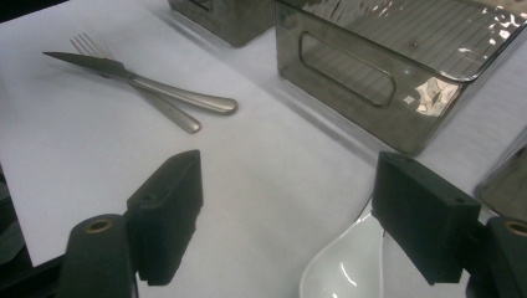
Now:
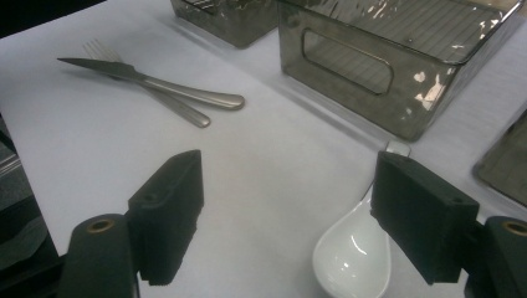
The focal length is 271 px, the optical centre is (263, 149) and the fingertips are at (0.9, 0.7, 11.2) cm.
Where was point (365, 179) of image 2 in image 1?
[361, 196]
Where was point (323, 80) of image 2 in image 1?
[321, 85]
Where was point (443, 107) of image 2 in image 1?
[446, 121]
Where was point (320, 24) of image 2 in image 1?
[318, 28]
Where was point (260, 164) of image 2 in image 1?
[251, 175]
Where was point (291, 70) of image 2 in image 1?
[288, 73]
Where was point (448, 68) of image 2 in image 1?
[454, 85]
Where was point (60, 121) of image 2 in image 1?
[43, 120]
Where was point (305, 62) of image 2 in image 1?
[302, 66]
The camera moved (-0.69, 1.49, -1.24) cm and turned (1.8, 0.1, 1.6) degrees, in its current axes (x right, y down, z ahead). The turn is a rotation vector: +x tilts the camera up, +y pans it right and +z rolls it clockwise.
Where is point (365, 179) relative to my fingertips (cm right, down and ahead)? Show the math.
Match in image 1: (361, 196)
Lens distortion: small
Corrected for the turn = (361, 196) rotated by (-1.8, -0.1, -1.6) degrees = (362, 202)
Disparity in y = 202 - 179 = 23 px
Pixels from centre = 202 - 149 = 53 px
Depth = (focal length × move down - pixels from centre × move ahead) / disparity = (271 × 1.49 - 53 × (-1.24)) / 23 = (403.79 - (-65.72)) / 23 = 469.51 / 23 = 20.4 cm
Right of the camera = (x - centre x) × depth / focal length = (365 - 263) × 20.4 / 271 = 7.7 cm
Down from the camera = (y - centre y) × depth / focal length = (179 - 149) × 20.4 / 271 = 2.3 cm
Offset = (right, down, depth) - fingertips = (7.7, 2.3, 20.4) - (0.9, 0.7, 11.2) = (6.8, 1.6, 9.2) cm
Between the fingers? no
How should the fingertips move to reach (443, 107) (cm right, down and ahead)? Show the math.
Match in image 1: (446, 121)
Lens distortion: small
Corrected for the turn = (446, 121) rotated by (-1.8, -0.1, -1.6) degrees = (444, 125)
Disparity in y = 125 - 107 = 18 px
Pixels from centre = 125 - 149 = -24 px
Depth = (focal length × move down - pixels from centre × move ahead) / disparity = (271 × 1.49 - (-24) × (-1.24)) / 18 = (403.79 - 29.76) / 18 = 374.03 / 18 = 20.8 cm
Right of the camera = (x - centre x) × depth / focal length = (443 - 263) × 20.8 / 271 = 13.8 cm
Down from the camera = (y - centre y) × depth / focal length = (107 - 149) × 20.8 / 271 = -3.2 cm
Offset = (right, down, depth) - fingertips = (13.8, -3.2, 20.8) - (0.9, 0.7, 11.2) = (12.9, -3.9, 9.6) cm
Between the fingers? no
